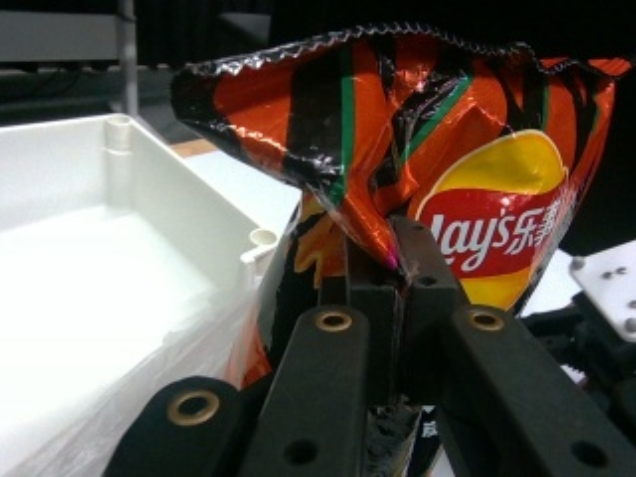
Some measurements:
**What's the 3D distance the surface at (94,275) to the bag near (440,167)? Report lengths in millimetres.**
A straight line from the surface at (94,275) to the bag near (440,167) would be 291 mm long.

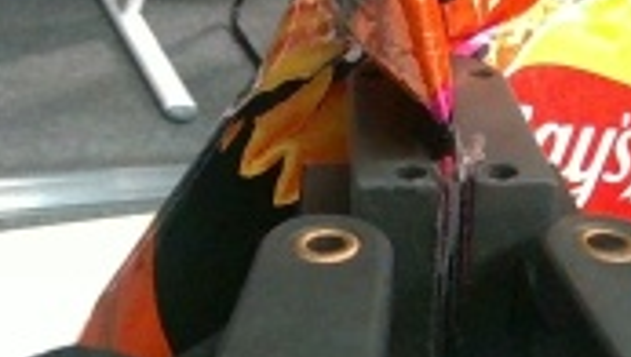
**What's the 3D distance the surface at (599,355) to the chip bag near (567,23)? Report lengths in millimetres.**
A straight line from the surface at (599,355) to the chip bag near (567,23) would be 69 mm long.

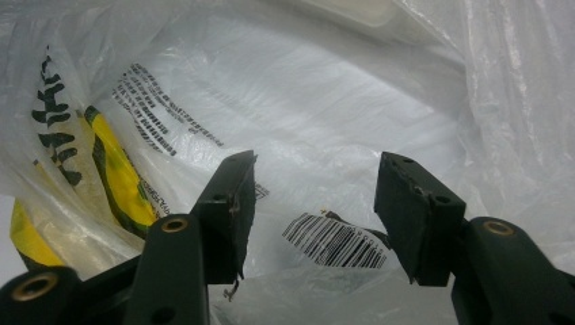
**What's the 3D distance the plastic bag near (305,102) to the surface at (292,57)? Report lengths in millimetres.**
A straight line from the plastic bag near (305,102) to the surface at (292,57) would be 47 mm long.

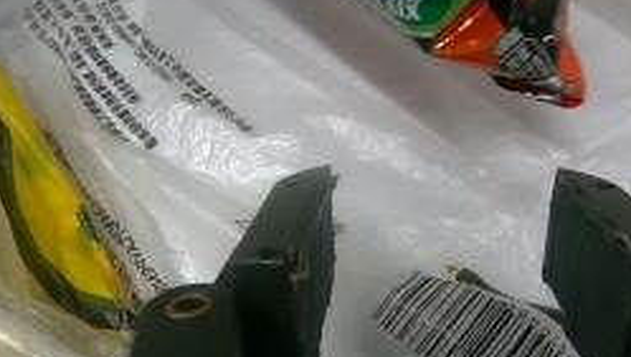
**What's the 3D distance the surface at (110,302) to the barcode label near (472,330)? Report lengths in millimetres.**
A straight line from the surface at (110,302) to the barcode label near (472,330) would be 75 mm long.

